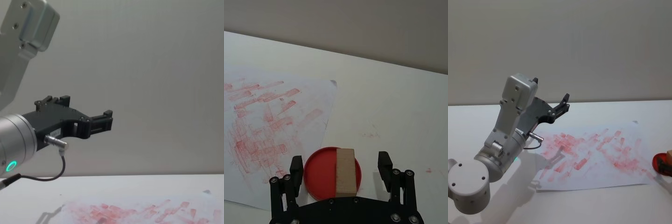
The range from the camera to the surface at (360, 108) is 280 millimetres.
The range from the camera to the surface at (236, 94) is 277 millimetres.
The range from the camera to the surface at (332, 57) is 361 millimetres.
